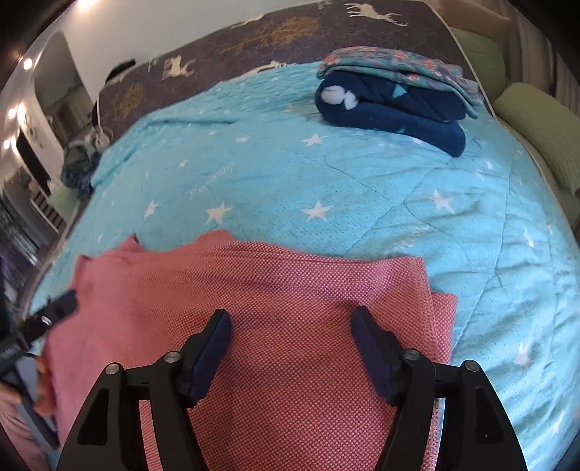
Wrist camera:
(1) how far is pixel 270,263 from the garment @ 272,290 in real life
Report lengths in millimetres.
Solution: ~15 millimetres.
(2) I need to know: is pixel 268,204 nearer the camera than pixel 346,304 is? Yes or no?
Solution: No.
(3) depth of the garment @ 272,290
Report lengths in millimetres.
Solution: ~121 millimetres.
